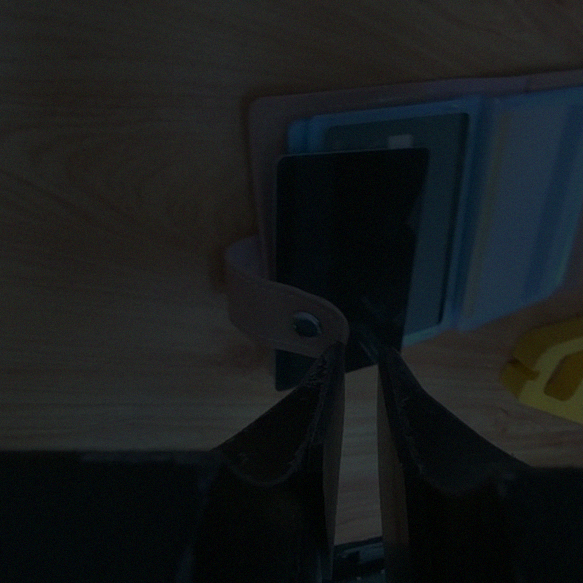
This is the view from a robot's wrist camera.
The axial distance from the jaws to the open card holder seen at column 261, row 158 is 4.5 cm.
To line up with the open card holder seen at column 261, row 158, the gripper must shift left.
